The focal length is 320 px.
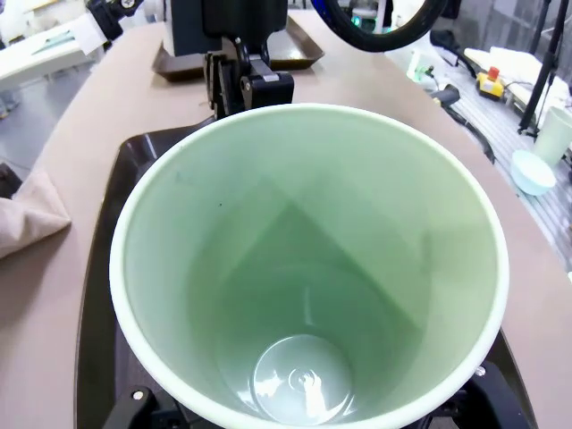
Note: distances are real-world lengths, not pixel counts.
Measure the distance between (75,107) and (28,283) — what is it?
329 mm

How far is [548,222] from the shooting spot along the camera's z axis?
49.3 centimetres

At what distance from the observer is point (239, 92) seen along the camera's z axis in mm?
201

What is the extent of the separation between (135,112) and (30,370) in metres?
0.355

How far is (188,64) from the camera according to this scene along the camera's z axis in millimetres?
506

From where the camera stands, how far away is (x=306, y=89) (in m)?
0.452

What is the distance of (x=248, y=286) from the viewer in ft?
0.472

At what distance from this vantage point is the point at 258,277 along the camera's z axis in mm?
144

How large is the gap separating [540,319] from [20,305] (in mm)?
462

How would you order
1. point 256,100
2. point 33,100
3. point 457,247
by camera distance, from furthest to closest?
point 33,100, point 256,100, point 457,247

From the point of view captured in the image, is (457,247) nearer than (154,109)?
Yes

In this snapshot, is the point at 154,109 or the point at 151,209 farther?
the point at 154,109

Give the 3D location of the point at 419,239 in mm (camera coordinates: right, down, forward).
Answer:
(44, 7, 102)

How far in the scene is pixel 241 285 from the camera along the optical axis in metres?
0.141

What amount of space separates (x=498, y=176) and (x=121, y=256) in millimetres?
413

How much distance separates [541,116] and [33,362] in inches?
43.47

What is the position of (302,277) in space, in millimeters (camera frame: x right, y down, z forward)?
(8, 27, 147)

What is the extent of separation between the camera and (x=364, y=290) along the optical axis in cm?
13.3

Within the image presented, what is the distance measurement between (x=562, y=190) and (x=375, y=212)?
2.518 feet

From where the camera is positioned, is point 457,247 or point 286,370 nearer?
point 457,247

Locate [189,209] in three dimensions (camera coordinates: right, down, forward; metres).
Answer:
(-0.031, -0.003, 0.102)

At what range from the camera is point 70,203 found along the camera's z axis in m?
0.289

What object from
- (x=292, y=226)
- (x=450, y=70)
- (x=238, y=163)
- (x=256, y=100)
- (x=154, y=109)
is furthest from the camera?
(x=450, y=70)
